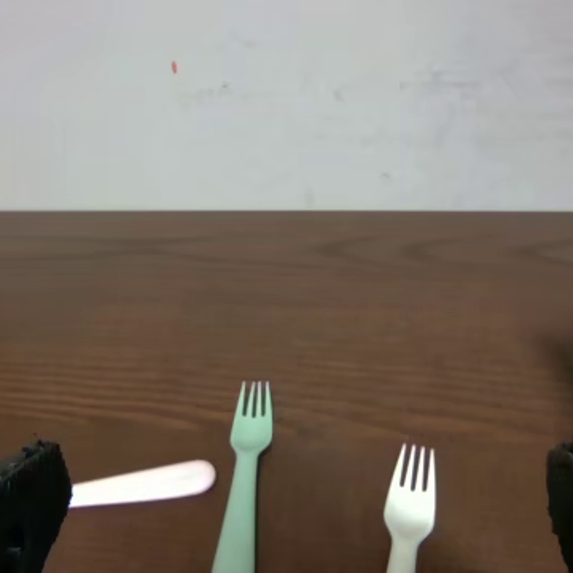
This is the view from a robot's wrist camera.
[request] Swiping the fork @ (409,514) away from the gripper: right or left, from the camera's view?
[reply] Right.
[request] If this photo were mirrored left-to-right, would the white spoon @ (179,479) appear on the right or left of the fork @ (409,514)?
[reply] Right.
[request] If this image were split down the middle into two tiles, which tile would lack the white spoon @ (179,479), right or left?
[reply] Right.
